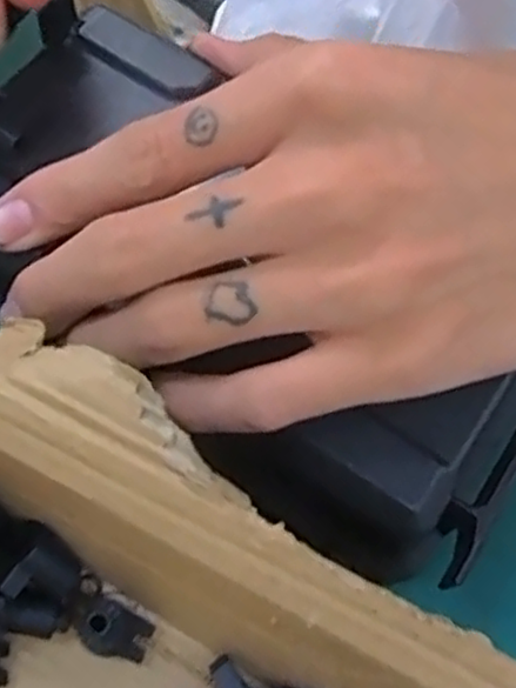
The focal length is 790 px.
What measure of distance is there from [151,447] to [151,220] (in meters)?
0.05

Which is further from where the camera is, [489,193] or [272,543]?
[489,193]

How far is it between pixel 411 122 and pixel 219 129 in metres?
0.04

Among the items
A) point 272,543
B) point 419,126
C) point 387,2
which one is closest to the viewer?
point 272,543

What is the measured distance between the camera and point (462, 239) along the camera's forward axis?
0.17m

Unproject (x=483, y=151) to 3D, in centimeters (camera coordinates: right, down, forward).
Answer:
(4.8, -4.1, 17.0)

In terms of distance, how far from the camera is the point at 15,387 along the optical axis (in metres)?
0.15

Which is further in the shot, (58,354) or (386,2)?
(386,2)

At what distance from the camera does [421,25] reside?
358mm

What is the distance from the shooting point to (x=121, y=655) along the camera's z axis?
0.609 ft

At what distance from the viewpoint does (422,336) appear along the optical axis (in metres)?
0.17

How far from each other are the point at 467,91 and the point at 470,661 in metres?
0.12

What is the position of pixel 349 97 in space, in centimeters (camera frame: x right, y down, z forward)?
(1.9, -5.1, 16.6)

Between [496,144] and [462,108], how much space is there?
10mm

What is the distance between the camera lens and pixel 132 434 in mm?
151

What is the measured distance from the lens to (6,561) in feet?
0.61

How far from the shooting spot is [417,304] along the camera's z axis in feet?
0.55

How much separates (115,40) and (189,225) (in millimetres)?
94

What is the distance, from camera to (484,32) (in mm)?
300

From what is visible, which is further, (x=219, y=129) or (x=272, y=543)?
(x=219, y=129)

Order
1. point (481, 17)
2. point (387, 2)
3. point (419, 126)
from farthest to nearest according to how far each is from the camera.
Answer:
point (387, 2) → point (481, 17) → point (419, 126)

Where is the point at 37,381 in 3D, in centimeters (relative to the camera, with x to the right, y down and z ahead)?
(-4.4, 0.8, 15.5)
